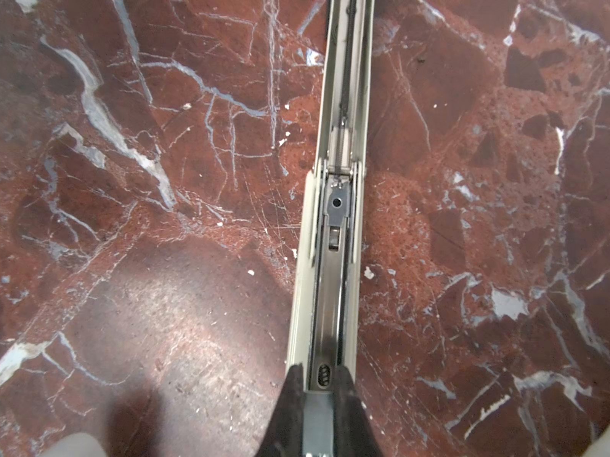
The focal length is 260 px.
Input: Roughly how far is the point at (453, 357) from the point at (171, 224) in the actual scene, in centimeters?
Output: Approximately 16.9 cm.
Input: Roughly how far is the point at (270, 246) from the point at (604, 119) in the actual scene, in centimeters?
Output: Approximately 21.1 cm.
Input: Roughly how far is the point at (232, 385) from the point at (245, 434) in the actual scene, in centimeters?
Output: Approximately 2.4 cm.
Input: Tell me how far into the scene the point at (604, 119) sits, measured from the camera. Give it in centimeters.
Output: Around 14.8 cm.
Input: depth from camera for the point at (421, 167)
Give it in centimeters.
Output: Maybe 14.7 cm.
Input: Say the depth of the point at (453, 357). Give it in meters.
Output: Roughly 0.135 m.
